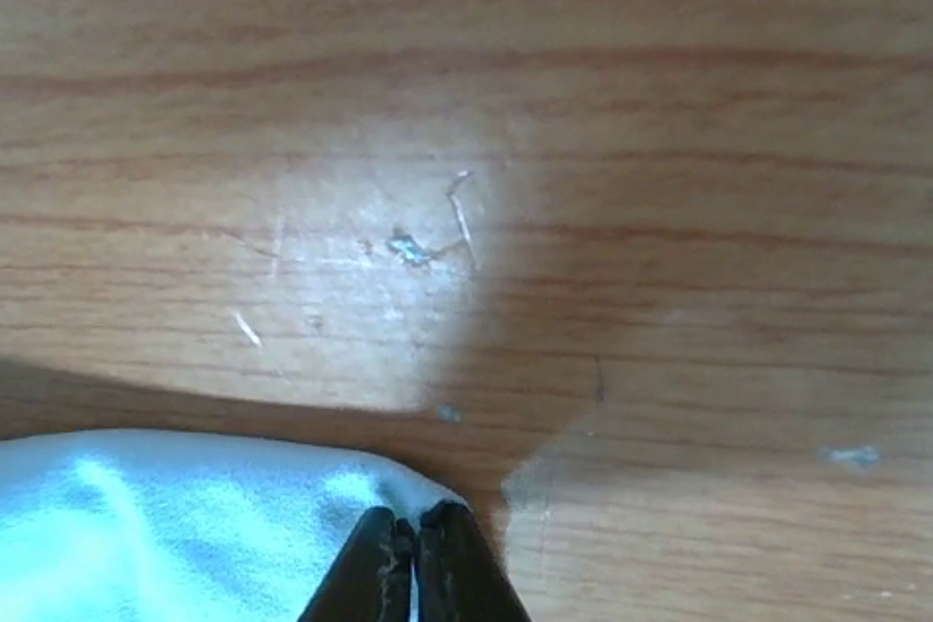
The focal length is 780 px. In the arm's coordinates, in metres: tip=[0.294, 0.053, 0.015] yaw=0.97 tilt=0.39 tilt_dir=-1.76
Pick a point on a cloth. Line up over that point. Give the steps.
Cloth: pixel (119, 559)
Spot straight below the gripper: (436, 490)
Error right in the picture ≈ -0.046 m
Error up in the picture ≈ -0.020 m
Picture right, in the arm's axes = (cos(yaw), sin(yaw)) = (cos(0.97), sin(0.97)) = (0.565, 0.825)
Picture up, in the arm's axes = (-sin(yaw), cos(yaw)) = (-0.825, 0.565)
Move = error right × picture right + error up × picture up = -0.046 × (0.565, 0.825) + (-0.020) × (-0.825, 0.565) = (-0.009, -0.049) m
Goal = tip + move = (0.294, 0.053) + (-0.009, -0.049) = (0.285, 0.004) m
Length of the move = √((-0.009)² + (-0.049)²) = 0.050 m
Lined up to begin with (within 0.02 m)? 0.050 ≥ 0.02, so no
